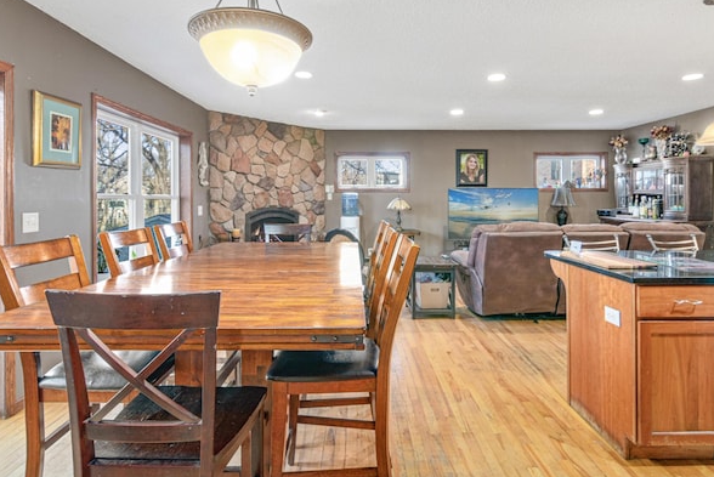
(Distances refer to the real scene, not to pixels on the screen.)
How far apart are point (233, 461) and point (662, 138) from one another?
6.95 m

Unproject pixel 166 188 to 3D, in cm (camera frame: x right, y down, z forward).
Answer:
(-221, -58, 553)

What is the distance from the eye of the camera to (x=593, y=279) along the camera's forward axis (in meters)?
2.43

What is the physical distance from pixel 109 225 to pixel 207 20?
3.20 m

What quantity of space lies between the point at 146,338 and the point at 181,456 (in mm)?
316

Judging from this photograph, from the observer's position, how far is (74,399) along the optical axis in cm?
110

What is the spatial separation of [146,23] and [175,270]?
1925 mm

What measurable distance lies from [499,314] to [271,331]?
392cm

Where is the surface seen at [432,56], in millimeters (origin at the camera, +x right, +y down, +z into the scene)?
(624, -1497, 3893)

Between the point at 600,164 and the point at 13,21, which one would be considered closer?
the point at 13,21

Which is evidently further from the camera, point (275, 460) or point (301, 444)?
point (301, 444)

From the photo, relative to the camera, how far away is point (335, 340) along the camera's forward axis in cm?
126

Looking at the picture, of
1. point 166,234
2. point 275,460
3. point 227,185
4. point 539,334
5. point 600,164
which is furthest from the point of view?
point 600,164

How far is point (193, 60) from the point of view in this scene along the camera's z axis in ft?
13.1

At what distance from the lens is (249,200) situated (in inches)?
275

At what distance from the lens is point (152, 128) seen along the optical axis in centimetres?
494

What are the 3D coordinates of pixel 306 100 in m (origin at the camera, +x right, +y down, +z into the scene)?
(-0.59, -1.63, 5.56)

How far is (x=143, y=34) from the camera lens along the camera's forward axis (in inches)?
133

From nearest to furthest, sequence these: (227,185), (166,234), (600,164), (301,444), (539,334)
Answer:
(301,444)
(166,234)
(539,334)
(227,185)
(600,164)

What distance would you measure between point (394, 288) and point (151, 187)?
4.14 meters

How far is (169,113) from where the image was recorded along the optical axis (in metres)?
5.06

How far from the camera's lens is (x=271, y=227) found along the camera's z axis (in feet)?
13.3

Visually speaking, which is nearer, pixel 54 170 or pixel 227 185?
pixel 54 170
